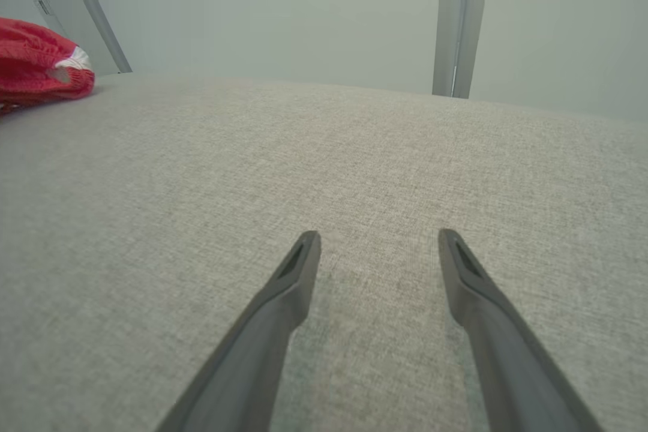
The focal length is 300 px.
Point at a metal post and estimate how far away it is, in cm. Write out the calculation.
Pixel: (458, 48)
Edges: (435, 44), (476, 49)
Apparent size = √((476 − 435)² + (49 − 44)²) = 41 px
Physical size ≈ 7.1 cm
Distance from the camera = focal length × physical size ÷ apparent size = 300 × 7.1 ÷ 41 = 52.0 cm
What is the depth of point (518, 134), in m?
0.203
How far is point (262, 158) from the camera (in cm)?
18.9
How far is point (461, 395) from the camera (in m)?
0.086
